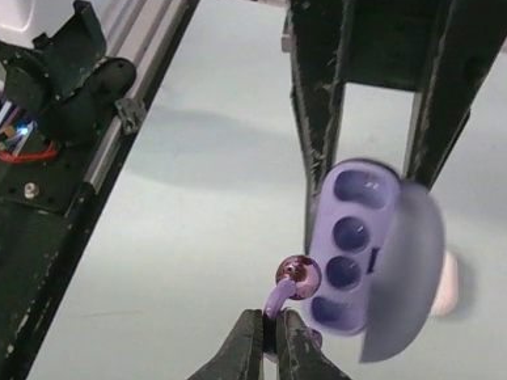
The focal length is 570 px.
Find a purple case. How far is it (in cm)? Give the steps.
Location: (355, 215)
Edges: (326, 331), (368, 161)
Apparent size = √((368 − 326)² + (331 − 161)²) = 175 px
Physical size ≈ 6.2 cm
Distance = focal length × physical size / apparent size = 570 × 6.2 / 175 = 20.2 cm
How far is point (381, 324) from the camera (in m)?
0.184
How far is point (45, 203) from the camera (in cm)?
53.1
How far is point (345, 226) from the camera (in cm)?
19.1
